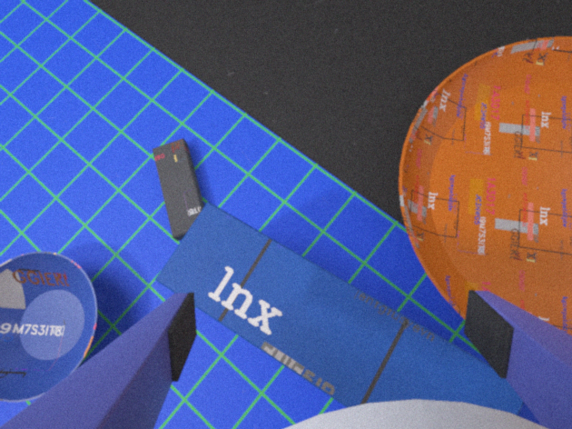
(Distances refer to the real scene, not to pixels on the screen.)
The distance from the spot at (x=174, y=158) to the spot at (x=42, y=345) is 14 centimetres.
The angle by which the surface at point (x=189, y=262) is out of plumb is 90°.
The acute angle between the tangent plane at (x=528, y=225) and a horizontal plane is 0°.
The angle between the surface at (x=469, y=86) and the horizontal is 38°.
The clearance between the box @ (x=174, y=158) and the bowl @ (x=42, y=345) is 5 centimetres.
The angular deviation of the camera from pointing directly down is 18°.
